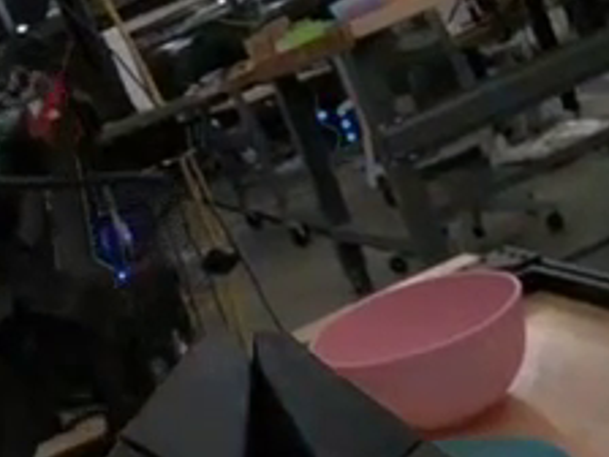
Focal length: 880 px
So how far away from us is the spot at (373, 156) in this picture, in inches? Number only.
93.2
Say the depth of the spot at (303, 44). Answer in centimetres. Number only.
239.5
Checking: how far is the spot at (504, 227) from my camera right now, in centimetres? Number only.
346.9
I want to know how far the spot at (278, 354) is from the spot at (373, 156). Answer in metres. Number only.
2.286
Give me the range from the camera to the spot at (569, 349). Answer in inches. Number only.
26.2
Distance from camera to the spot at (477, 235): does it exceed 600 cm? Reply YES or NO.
NO
